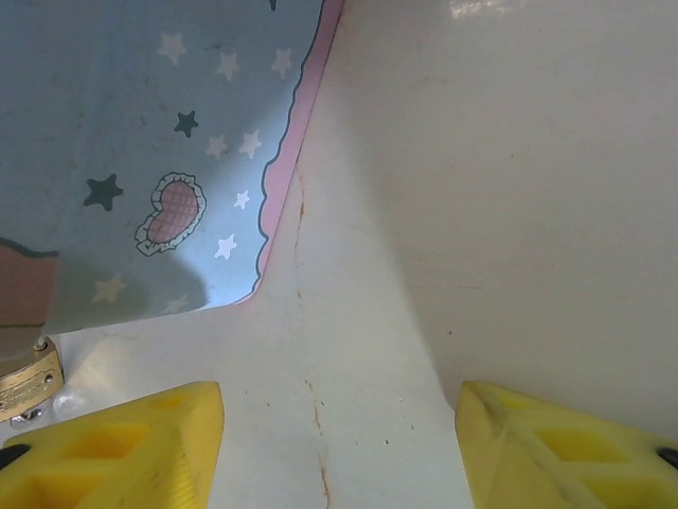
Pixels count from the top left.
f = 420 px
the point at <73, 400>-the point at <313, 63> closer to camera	The point at <313, 63>.
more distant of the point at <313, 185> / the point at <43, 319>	The point at <313, 185>.
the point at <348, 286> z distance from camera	107 millimeters.
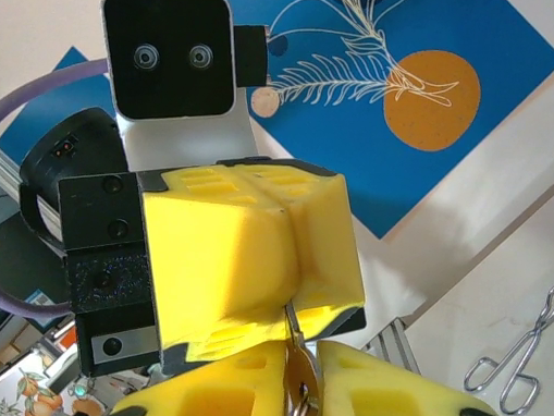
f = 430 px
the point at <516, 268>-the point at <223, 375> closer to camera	The point at <223, 375>.
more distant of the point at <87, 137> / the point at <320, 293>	The point at <87, 137>.
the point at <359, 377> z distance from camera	73 millimeters.
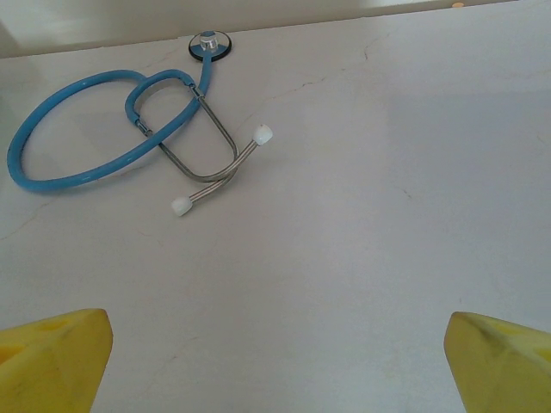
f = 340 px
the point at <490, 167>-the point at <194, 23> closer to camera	The point at <490, 167>.
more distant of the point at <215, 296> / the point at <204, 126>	The point at <204, 126>.
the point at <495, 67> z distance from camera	260 millimeters.
